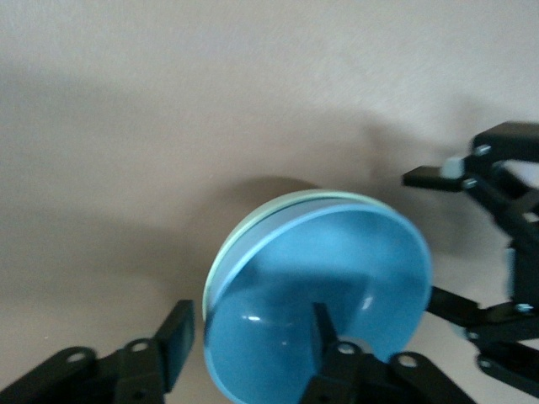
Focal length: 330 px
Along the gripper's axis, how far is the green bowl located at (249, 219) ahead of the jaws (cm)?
0.9 cm.
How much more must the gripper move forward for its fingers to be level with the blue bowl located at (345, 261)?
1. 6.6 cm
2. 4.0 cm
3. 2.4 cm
2
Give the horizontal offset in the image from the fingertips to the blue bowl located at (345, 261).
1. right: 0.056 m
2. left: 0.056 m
1
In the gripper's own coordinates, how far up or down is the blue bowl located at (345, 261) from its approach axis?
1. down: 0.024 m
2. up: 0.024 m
2
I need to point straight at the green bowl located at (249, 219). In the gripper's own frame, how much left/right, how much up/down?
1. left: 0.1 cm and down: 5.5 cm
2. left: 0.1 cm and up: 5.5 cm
2
